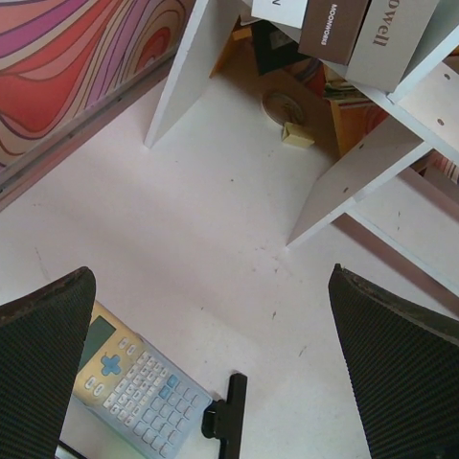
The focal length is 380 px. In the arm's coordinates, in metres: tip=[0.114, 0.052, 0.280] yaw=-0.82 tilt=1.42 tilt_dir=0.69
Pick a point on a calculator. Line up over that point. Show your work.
Calculator: at (140, 393)
Where the gripper would land: (107, 375)
Gap right in the image ≈ 0.033 m
Gap up in the image ≈ -0.014 m
Image right, in the arm's axes = (cos(yaw), sin(yaw)) = (cos(-0.82), sin(-0.82)) = (0.682, -0.731)
Image up, in the arm's axes = (-sin(yaw), cos(yaw)) = (0.731, 0.682)
Move = gap right · image right + gap up · image up = 0.033 · (0.682, -0.731) + (-0.014) · (0.731, 0.682) = (0.012, -0.034) m
Target = tip + move = (0.114, 0.052) + (0.012, -0.034) = (0.126, 0.018) m
Distance to move = √(0.012² + (-0.034)²) = 0.036 m
Lined up to begin with (within 0.02 m)? 0.036 ≥ 0.02, so no
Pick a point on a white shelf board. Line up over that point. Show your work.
White shelf board: at (408, 213)
Where the gripper would land: (107, 375)
Gap right in the image ≈ 0.331 m
Gap up in the image ≈ 0.198 m
Image right, in the arm's axes = (cos(yaw), sin(yaw)) = (cos(-0.82), sin(-0.82)) = (0.682, -0.731)
Image up, in the arm's axes = (-sin(yaw), cos(yaw)) = (0.731, 0.682)
Move = gap right · image right + gap up · image up = 0.331 · (0.682, -0.731) + 0.198 · (0.731, 0.682) = (0.370, -0.107) m
Target = tip + move = (0.114, 0.052) + (0.370, -0.107) = (0.484, -0.055) m
Distance to move = √(0.370² + (-0.107)²) = 0.385 m
Lined up to begin with (within 0.02 m)? 0.385 ≥ 0.02, so no
